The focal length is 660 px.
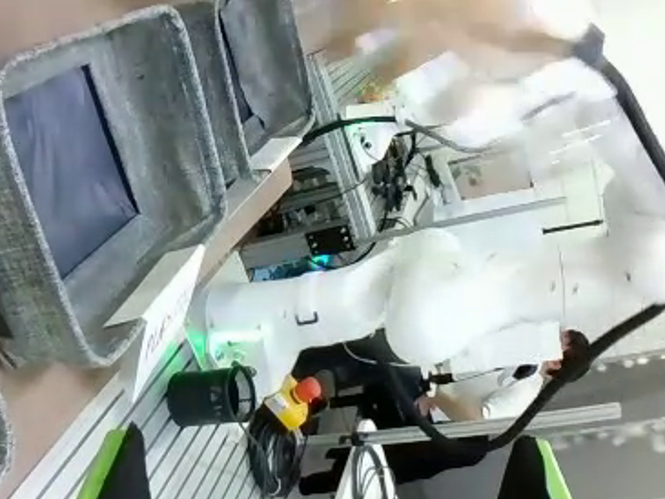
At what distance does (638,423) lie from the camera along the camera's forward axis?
3636 mm

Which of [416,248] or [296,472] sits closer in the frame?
[416,248]

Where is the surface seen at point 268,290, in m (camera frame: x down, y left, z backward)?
(0.062, 0.096, -0.997)

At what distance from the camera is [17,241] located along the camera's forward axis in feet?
1.233

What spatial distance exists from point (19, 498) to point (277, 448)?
60.8 cm

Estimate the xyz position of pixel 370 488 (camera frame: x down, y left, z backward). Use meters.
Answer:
(0.487, -0.083, -1.287)

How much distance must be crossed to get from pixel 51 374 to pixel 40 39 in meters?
0.306

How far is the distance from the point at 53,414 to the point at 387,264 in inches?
21.79

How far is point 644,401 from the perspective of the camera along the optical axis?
3.744 m

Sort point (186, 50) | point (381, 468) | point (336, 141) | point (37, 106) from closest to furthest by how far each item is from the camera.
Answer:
point (37, 106), point (186, 50), point (381, 468), point (336, 141)

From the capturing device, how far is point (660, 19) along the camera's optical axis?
2.947m

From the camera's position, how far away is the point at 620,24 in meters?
3.025

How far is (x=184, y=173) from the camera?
0.648 m

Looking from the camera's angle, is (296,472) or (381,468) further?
(381,468)

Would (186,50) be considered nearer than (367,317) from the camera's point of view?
Yes

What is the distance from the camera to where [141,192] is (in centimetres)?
64.7

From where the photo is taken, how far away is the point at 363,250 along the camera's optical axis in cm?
211.9

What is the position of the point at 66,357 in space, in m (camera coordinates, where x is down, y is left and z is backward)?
(0.073, 0.182, -0.422)

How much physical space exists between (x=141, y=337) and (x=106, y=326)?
1.15 inches

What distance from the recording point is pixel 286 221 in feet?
7.499

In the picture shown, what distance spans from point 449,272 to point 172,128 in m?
0.426

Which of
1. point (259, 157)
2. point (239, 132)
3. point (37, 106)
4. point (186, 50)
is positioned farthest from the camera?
point (259, 157)

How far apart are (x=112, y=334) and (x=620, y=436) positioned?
3.827 metres
